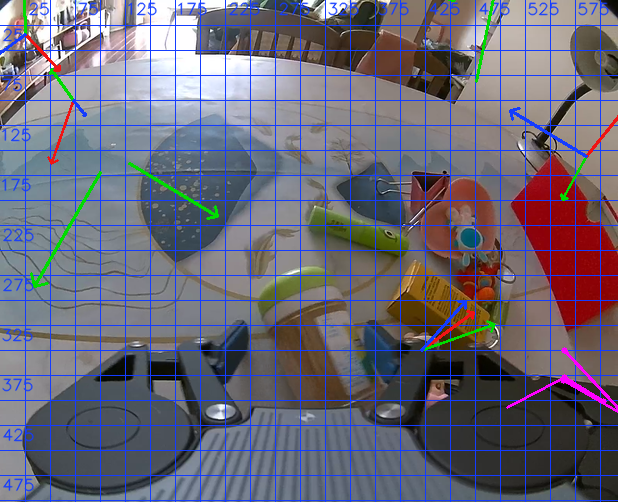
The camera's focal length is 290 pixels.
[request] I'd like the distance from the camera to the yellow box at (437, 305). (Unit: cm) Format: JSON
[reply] {"value_cm": 17.1}
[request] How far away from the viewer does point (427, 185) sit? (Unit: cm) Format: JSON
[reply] {"value_cm": 22.3}
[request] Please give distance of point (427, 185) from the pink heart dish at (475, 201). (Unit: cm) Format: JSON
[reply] {"value_cm": 5.0}
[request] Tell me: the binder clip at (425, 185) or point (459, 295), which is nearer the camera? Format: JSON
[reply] {"value": "point (459, 295)"}
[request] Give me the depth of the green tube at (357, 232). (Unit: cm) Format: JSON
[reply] {"value_cm": 21.3}
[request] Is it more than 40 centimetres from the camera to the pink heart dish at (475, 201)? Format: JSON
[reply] {"value": false}
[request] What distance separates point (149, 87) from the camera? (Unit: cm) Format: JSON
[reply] {"value_cm": 29.8}
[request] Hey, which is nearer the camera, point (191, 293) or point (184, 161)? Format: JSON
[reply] {"value": "point (191, 293)"}
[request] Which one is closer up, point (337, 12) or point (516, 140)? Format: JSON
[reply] {"value": "point (516, 140)"}
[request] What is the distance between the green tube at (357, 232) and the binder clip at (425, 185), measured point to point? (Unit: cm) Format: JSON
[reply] {"value_cm": 7.5}
